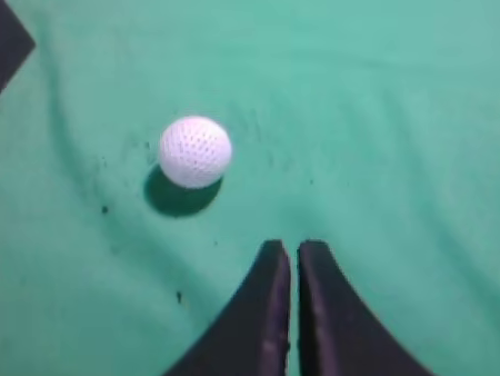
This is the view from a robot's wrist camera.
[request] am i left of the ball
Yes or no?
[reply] no
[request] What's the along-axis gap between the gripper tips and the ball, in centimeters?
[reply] 15.3
